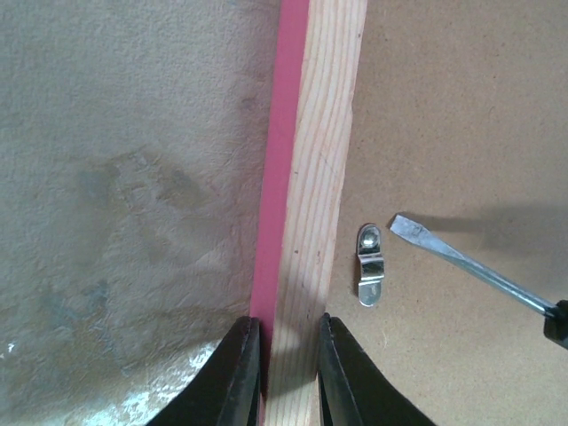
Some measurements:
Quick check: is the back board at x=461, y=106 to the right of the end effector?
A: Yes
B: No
A
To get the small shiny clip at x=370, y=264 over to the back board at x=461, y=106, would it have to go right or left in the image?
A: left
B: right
B
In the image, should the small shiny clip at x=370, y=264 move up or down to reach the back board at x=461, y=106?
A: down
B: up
B
